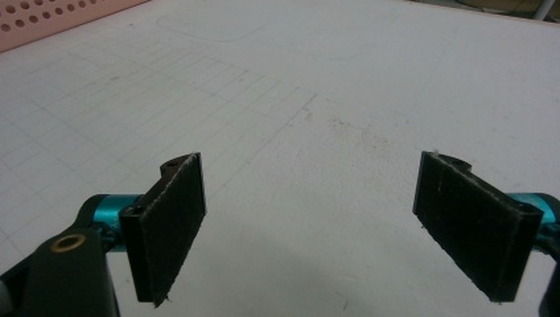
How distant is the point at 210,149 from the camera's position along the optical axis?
0.674 ft

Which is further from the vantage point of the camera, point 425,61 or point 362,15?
point 362,15

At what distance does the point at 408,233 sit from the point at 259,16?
33.7 cm

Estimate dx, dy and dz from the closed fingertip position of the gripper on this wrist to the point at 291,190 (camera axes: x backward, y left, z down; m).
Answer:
(-0.065, 0.002, 0.014)

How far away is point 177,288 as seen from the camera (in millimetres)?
138

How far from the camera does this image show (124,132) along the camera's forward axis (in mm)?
223

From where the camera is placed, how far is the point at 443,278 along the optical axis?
13.7 centimetres

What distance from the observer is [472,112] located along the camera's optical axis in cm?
22.3

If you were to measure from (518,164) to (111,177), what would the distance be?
0.27m

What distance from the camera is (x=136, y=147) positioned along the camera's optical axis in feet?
0.69

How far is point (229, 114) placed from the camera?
23.4 cm

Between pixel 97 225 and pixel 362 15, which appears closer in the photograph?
pixel 97 225

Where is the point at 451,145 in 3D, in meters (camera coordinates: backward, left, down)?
(-0.199, -0.119, -0.008)

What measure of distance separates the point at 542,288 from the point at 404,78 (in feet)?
0.61

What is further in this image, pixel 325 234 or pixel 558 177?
pixel 558 177

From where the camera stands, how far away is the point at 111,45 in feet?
1.10

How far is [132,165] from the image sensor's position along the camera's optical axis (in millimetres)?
198

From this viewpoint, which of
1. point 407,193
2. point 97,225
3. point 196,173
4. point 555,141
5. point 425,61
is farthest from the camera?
point 425,61

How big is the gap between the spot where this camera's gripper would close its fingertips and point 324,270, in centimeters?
5.9

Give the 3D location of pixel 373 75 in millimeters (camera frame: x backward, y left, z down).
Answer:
(-266, -87, -76)

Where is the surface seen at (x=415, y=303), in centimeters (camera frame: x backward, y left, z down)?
(-13.0, -6.2, 6.6)

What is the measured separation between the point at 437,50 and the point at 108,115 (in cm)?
32.1

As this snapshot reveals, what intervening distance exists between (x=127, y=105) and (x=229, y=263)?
180 millimetres

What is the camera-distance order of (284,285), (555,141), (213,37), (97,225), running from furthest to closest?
(213,37), (555,141), (284,285), (97,225)

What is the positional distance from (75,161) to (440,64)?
324 mm

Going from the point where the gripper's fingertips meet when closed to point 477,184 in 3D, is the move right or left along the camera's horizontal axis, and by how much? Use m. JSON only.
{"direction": "right", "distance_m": 0.041}

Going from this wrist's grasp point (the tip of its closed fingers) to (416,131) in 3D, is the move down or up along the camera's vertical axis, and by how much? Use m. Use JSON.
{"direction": "up", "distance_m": 0.026}
